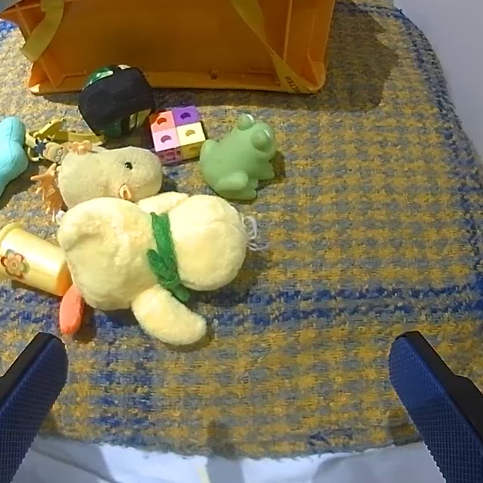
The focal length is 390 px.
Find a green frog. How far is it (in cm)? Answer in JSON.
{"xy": [237, 162], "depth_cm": 27.4}
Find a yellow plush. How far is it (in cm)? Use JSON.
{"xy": [121, 262], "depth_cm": 21.1}
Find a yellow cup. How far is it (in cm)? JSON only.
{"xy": [27, 259], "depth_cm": 23.3}
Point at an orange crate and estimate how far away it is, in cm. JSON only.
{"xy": [191, 28], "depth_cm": 28.6}
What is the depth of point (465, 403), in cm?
6.8
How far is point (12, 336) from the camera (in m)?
0.238
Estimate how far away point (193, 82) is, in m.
0.330
